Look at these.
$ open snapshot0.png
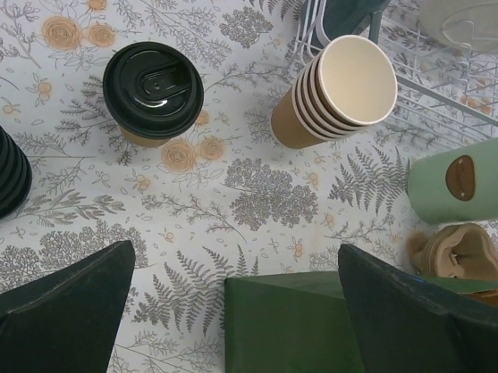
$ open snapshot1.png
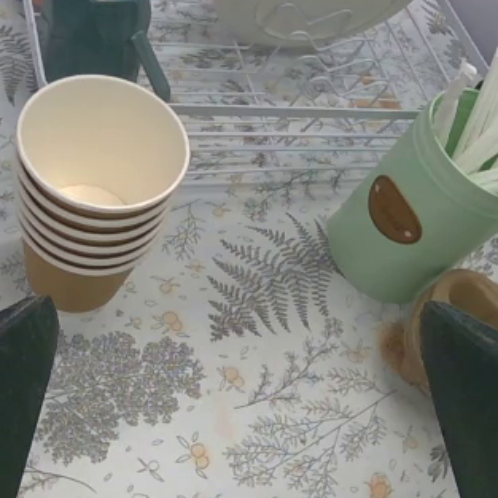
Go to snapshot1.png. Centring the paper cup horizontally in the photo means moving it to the right.
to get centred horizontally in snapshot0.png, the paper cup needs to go left.
